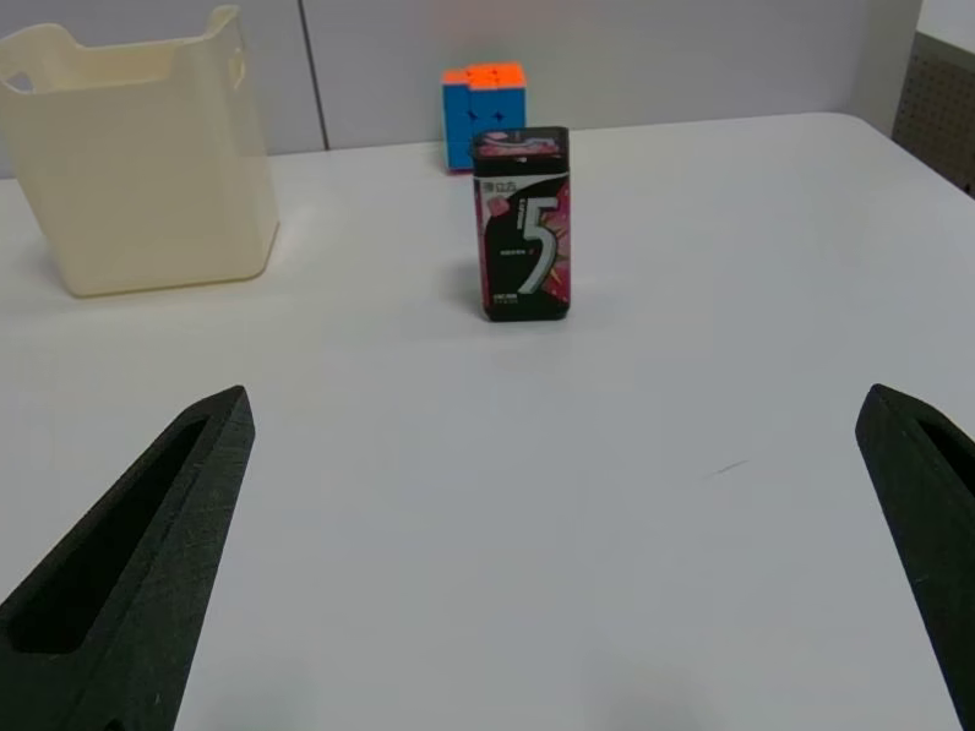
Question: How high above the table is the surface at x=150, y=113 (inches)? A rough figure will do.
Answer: 4

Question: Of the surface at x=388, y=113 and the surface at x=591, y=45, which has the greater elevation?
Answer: surface at x=591, y=45

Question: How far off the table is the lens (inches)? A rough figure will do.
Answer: 8

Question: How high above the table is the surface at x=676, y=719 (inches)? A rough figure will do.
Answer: 0

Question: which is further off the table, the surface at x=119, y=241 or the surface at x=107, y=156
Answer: surface at x=107, y=156

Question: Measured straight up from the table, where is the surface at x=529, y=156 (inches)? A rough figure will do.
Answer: 3

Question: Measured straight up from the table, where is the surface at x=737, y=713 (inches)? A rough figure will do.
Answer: 0

